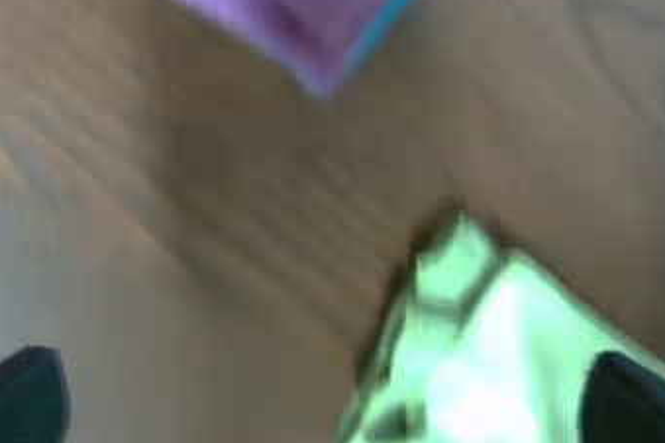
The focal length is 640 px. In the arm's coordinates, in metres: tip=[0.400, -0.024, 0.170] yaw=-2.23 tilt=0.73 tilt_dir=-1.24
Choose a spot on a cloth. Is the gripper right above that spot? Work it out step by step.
Cloth: pixel (489, 379)
Going straight down, the gripper lands at: (114, 293)
Gap right in the image ≈ 0.153 m
Gap up in the image ≈ -0.038 m
Image right, in the arm's axes = (cos(yaw), sin(yaw)) = (cos(-2.23), sin(-2.23)) = (-0.612, -0.790)
Image up, in the arm's axes = (-sin(yaw), cos(yaw)) = (0.790, -0.612)
Move = gap right × image right + gap up × image up = 0.153 × (-0.612, -0.790) + (-0.038) × (0.790, -0.612) = (-0.124, -0.098) m
New position = tip + move = (0.400, -0.024) + (-0.124, -0.098) = (0.276, -0.122) m
Length of the move = √((-0.124)² + (-0.098)²) = 0.158 m
Lined up (within 0.02 m)? 0.158 ≥ 0.02, so no
